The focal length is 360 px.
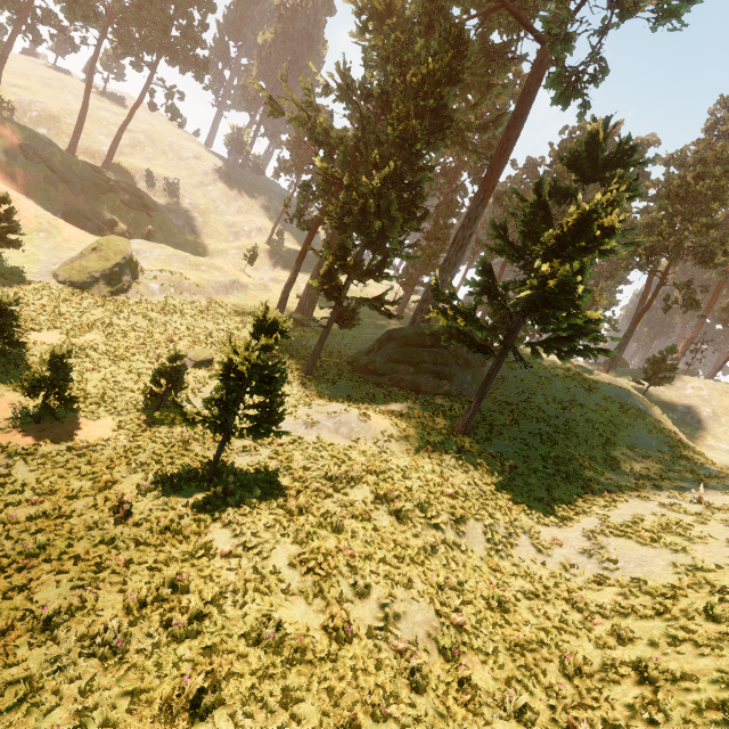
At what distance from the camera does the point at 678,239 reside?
32938 mm

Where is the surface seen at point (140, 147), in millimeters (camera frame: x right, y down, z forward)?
(-41718, -40444, 67938)

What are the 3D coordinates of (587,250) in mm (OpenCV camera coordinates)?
(9288, -4775, 15203)

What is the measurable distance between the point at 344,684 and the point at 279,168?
6803 cm

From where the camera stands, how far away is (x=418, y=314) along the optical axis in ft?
97.1

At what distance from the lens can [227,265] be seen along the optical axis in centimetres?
4350

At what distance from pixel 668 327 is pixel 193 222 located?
314ft

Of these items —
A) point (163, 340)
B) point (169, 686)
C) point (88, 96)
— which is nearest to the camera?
point (169, 686)

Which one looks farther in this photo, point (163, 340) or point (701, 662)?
point (163, 340)

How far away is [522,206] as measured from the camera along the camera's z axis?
18.3 metres

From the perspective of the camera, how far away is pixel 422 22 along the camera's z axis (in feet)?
89.4

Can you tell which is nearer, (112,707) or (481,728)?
(112,707)

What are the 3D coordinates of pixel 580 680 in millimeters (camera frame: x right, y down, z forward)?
(4936, 7229, 8336)

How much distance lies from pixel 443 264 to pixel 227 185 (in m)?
66.1

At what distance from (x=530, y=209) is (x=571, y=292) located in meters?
5.59

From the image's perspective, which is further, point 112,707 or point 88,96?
point 88,96

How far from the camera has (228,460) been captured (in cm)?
1409

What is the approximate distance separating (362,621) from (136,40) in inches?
3141

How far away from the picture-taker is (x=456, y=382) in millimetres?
26484

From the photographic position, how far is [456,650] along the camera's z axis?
27.6 feet

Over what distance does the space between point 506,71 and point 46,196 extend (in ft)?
174

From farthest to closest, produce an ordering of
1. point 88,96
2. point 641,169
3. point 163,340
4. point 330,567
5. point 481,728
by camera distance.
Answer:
1. point 641,169
2. point 88,96
3. point 163,340
4. point 330,567
5. point 481,728

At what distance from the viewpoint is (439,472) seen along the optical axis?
15828 millimetres
